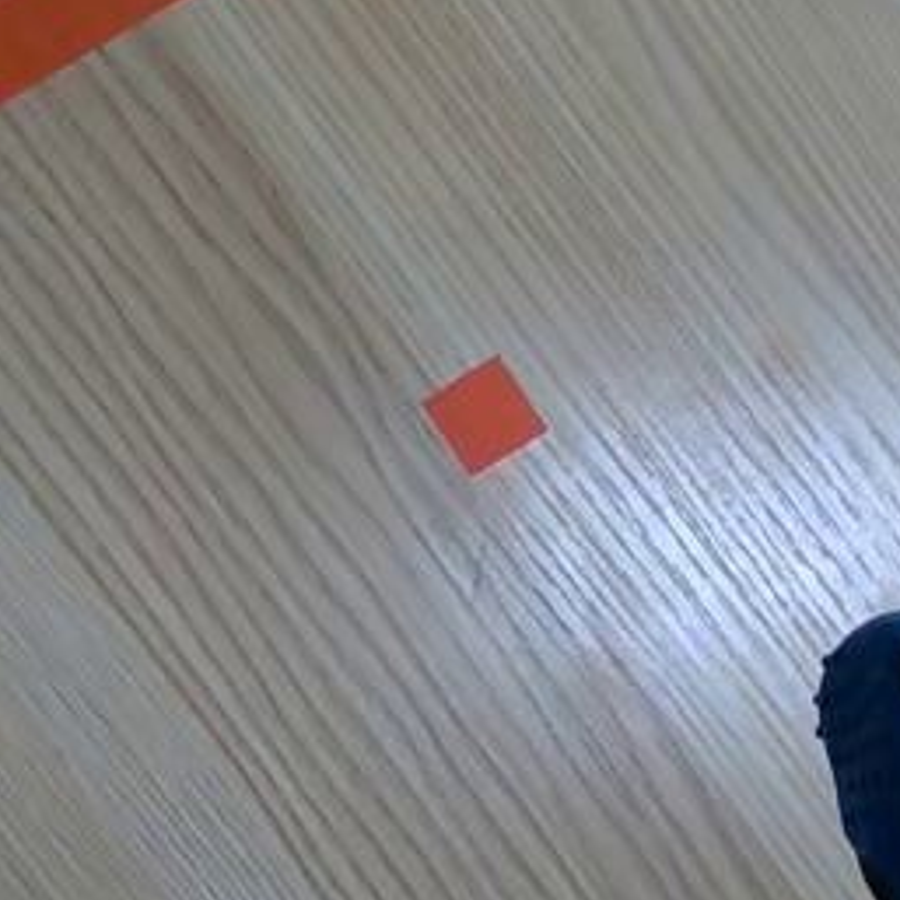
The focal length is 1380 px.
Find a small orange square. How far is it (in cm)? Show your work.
Position in the image: (485, 418)
Edges: (444, 441), (521, 392)
Apparent span = sqrt((521 - 444)^2 + (441 - 392)^2) = 91 px
Real span ≈ 2.0 cm
Distance = focal length * real span / apparent span = 1380 * 2.0 / 91 = 30.3 cm
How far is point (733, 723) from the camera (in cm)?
29.8
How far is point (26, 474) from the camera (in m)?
0.27
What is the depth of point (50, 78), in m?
0.28
